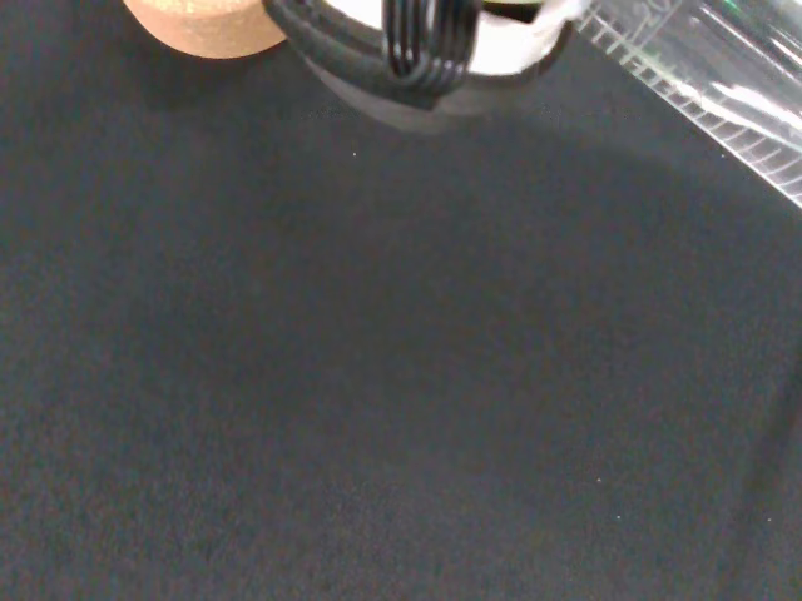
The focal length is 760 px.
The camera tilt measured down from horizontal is 82°.
